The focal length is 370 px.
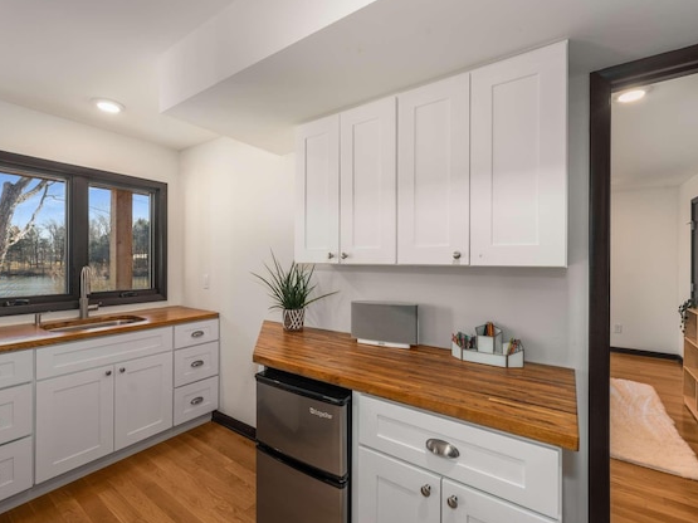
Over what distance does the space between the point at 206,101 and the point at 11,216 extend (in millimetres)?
1757

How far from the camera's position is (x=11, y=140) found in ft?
7.60

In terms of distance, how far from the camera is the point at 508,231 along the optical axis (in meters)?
1.41

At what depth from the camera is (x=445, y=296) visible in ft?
5.97

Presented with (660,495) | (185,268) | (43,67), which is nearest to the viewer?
(660,495)

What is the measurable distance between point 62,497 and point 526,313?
271 centimetres

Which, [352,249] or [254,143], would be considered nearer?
[352,249]

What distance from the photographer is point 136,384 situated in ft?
8.01

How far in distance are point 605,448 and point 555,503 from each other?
0.55 meters

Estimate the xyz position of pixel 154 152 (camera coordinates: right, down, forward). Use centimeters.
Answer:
(-169, -94, 312)

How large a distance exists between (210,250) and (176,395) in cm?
116

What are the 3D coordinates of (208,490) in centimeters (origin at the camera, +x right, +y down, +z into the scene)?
(-83, 135, 213)

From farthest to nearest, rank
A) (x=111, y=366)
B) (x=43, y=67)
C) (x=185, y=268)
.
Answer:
(x=185, y=268), (x=111, y=366), (x=43, y=67)

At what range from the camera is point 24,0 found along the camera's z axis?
146cm

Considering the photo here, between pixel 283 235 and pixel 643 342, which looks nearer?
pixel 643 342

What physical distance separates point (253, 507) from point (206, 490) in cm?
33

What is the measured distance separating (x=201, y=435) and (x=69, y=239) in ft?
5.77

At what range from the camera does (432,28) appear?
49.6 inches

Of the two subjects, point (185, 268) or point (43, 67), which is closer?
point (43, 67)

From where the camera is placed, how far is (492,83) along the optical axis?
1.43 metres

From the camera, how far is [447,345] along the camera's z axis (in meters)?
1.81

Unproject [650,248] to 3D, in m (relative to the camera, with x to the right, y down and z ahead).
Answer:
(1.12, -0.05, 1.40)

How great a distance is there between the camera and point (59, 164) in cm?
252
